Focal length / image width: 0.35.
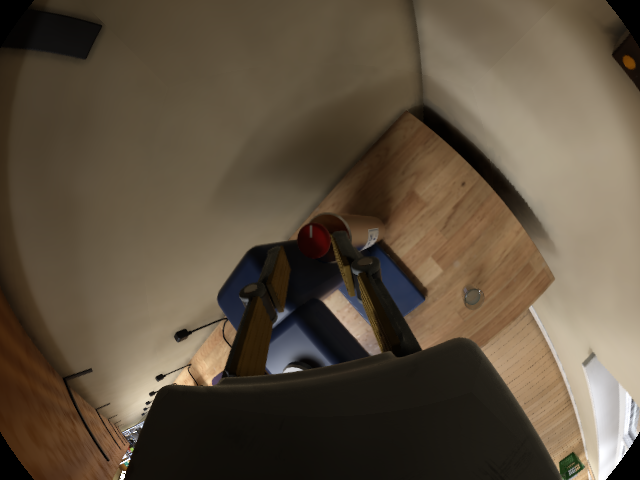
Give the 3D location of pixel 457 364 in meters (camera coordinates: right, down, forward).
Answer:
(0.031, 0.028, 0.038)

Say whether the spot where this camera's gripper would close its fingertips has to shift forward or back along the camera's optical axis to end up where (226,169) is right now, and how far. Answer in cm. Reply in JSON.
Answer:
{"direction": "forward", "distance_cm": 6.9}

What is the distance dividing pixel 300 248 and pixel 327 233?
31mm

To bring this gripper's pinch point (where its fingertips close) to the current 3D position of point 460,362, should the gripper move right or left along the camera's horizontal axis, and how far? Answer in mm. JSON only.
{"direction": "right", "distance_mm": 39}

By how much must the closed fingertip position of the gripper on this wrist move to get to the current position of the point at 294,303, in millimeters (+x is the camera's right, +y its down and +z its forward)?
(-15, 38, 17)

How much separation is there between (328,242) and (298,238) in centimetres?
3.0

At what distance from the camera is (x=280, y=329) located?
192 millimetres

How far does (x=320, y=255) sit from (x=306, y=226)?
30mm

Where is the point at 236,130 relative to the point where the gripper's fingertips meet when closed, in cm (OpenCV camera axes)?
(-8.0, -13.2, 3.4)

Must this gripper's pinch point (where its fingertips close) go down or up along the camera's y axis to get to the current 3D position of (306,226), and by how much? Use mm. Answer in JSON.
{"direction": "up", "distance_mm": 30}

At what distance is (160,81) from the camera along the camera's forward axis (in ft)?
0.353

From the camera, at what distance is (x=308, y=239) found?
210 mm

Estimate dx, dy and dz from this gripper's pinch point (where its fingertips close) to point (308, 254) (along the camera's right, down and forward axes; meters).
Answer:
(-0.004, -0.003, 0.040)

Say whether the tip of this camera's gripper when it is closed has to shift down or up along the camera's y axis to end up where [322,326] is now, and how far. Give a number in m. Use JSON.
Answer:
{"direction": "down", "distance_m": 0.057}

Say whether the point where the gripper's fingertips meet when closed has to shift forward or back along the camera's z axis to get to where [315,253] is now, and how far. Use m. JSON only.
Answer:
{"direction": "forward", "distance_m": 0.037}

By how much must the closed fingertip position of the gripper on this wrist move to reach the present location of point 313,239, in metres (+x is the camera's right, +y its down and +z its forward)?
(0.001, -0.017, 0.037)

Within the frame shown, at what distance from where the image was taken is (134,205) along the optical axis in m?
0.173

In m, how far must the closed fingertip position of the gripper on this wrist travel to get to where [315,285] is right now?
0.058

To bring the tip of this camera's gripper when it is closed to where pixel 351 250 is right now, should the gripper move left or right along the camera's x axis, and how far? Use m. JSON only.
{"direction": "right", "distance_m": 0.028}

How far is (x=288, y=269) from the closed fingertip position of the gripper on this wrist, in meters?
0.024
